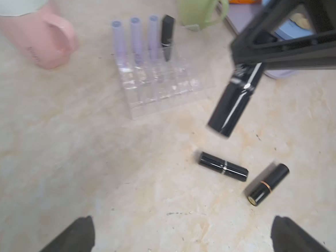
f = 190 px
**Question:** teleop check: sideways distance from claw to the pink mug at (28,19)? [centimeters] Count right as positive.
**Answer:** -18.5

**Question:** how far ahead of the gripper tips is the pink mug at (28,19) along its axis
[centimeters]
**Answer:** 20.3

